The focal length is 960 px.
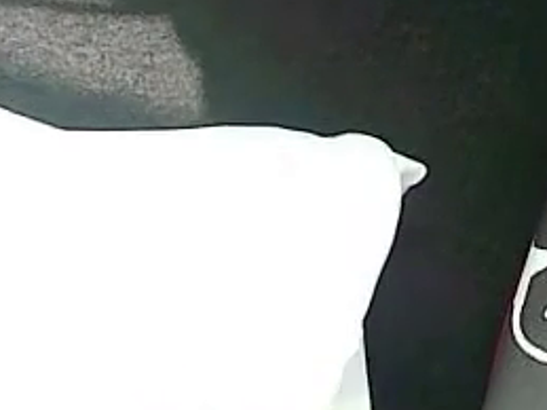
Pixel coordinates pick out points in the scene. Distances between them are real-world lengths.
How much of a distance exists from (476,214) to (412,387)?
51 mm

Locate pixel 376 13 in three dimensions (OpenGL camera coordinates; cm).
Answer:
(2.8, 5.1, -26.4)

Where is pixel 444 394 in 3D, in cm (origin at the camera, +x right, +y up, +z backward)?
(4.7, -5.2, -26.1)

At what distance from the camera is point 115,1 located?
26.2 cm

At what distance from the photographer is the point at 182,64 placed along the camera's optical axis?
0.26 meters

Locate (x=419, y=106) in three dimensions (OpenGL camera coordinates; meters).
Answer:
(0.039, 0.026, -0.264)

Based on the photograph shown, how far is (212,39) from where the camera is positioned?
26.2cm

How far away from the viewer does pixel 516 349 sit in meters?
0.23

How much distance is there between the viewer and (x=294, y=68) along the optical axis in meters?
0.26

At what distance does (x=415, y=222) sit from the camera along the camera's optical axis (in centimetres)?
26.2

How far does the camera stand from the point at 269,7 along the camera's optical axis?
263 mm

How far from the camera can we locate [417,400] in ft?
0.85

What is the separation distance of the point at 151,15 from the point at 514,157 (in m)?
0.10

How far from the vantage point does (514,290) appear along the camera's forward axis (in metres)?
0.26
